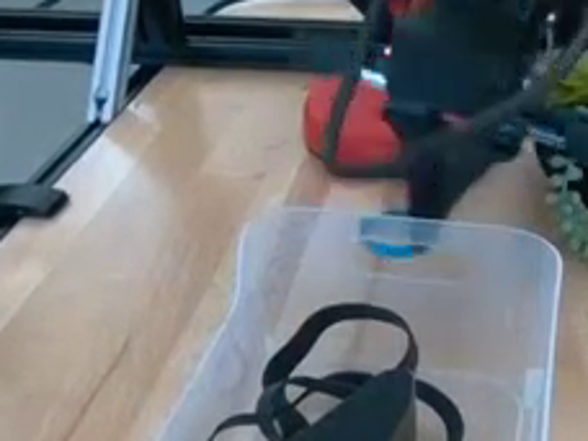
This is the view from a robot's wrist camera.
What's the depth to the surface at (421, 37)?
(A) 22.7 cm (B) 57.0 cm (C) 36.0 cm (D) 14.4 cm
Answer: C
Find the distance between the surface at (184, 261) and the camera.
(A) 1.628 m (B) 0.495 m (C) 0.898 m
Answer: B
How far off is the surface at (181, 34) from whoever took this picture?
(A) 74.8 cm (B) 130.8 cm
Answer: A
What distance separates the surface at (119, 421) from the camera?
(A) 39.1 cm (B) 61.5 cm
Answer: A
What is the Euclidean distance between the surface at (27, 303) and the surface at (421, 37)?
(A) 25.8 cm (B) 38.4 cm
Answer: A
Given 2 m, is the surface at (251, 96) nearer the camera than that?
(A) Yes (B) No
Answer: A
